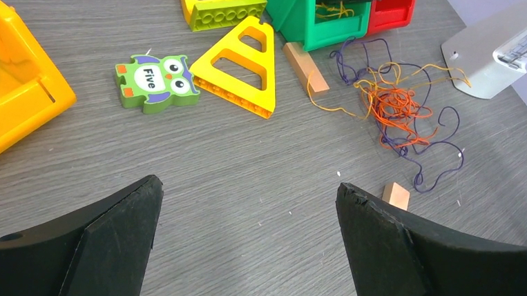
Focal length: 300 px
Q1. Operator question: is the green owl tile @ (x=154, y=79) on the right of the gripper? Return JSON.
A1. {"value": false}

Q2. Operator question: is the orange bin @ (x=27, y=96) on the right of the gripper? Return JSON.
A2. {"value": false}

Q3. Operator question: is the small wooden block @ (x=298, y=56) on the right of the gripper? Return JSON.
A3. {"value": true}

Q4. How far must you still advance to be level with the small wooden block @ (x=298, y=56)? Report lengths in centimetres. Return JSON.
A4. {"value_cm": 24.5}

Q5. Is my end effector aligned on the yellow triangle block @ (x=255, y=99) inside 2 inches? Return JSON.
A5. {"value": false}

